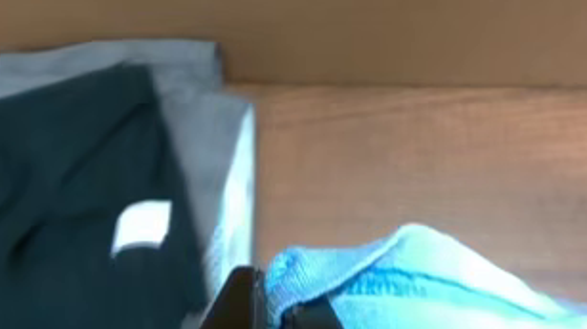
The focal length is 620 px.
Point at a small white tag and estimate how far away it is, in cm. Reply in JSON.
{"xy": [142, 230], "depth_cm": 39.8}
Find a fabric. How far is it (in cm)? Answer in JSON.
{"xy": [21, 320], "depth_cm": 38.4}
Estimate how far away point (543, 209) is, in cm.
49.2
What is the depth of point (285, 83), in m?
0.56
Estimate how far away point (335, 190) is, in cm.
51.5
